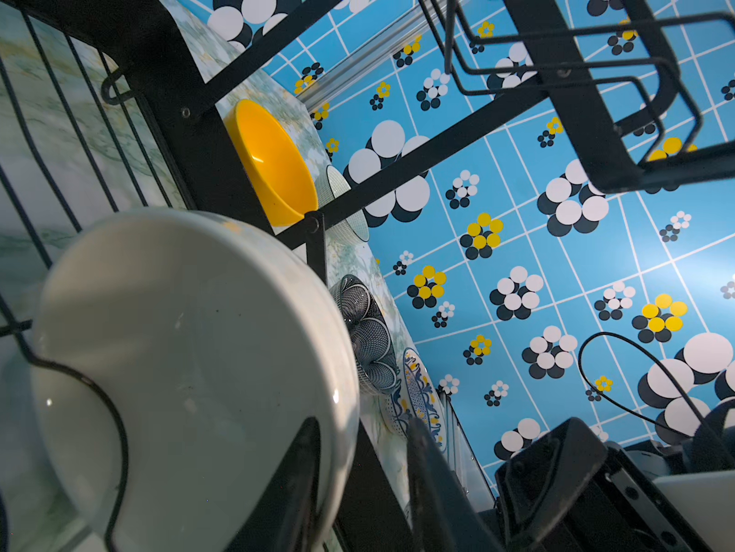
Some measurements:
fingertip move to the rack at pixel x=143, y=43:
5in left, then 5in up, then 7in forward.
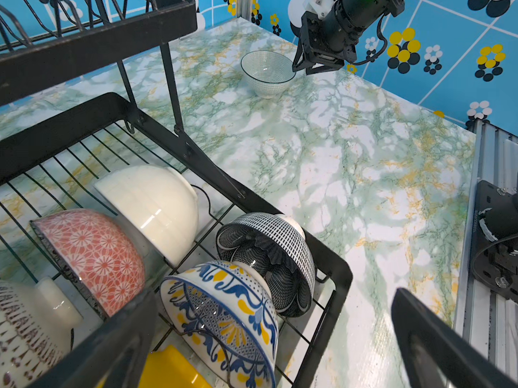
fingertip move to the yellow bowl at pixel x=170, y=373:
3in left, then 4in down, then 1in forward.
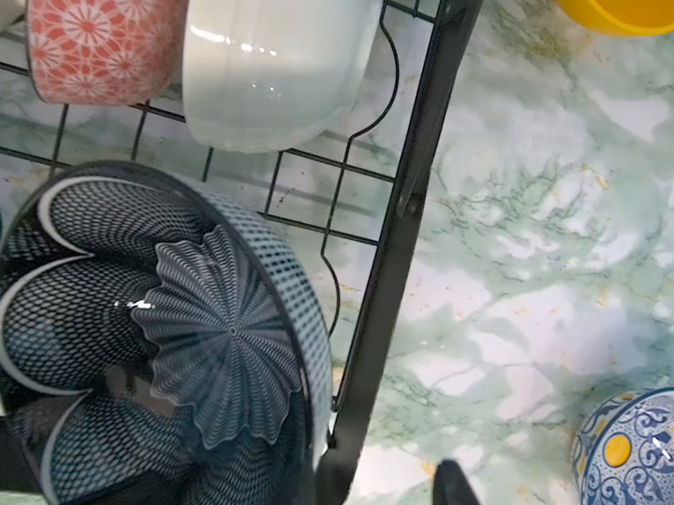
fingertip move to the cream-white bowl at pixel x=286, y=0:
1in left, then 3in up, then 5in forward.
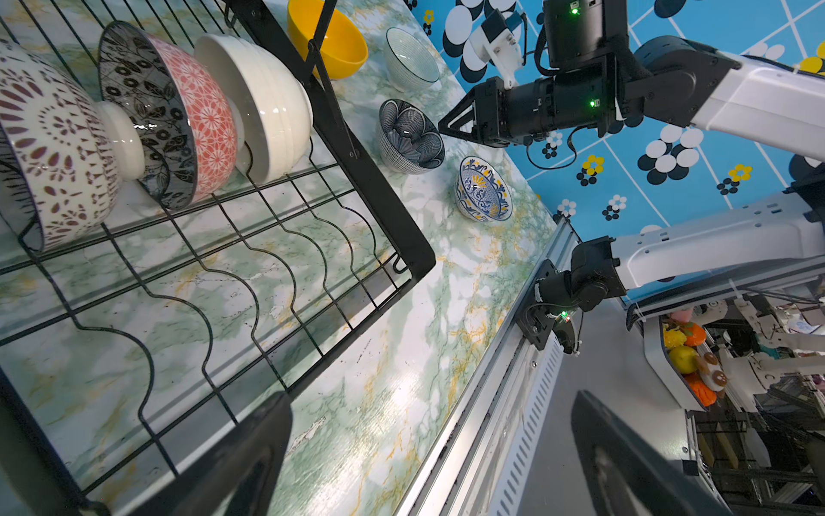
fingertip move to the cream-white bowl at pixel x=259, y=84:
5in left, then 4in up, then 7in forward.
